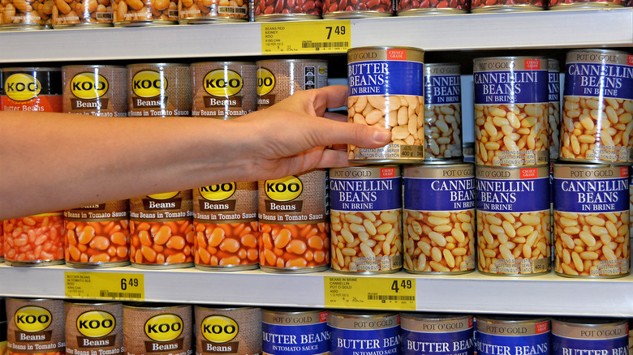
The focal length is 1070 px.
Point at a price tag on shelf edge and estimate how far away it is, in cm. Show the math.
Location: (306, 36)
Opposite edges: (261, 38), (350, 36)
Size in the image = sqrt((350 - 261)**2 + (38 - 36)**2) = 89 px
Actual size ~ 9.4 cm
Depth = focal length * actual size / size in the image = 1070 * 9.4 / 89 = 113.0 cm
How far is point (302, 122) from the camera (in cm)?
106.7
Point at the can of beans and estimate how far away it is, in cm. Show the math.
Location: (388, 101)
Opposite edges: (381, 47), (395, 162)
Size in the image = sqrt((395 - 381)**2 + (162 - 47)**2) = 116 px
Actual size ~ 11.6 cm
Depth = focal length * actual size / size in the image = 1070 * 11.6 / 116 = 107.0 cm
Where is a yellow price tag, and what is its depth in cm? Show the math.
Location: (370, 292)
Opposite edges: (325, 291), (415, 294)
Size in the image = sqrt((415 - 325)**2 + (294 - 291)**2) = 90 px
Actual size ~ 9.6 cm
Depth = focal length * actual size / size in the image = 1070 * 9.6 / 90 = 114.1 cm
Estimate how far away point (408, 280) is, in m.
1.14
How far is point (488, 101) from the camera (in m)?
1.14
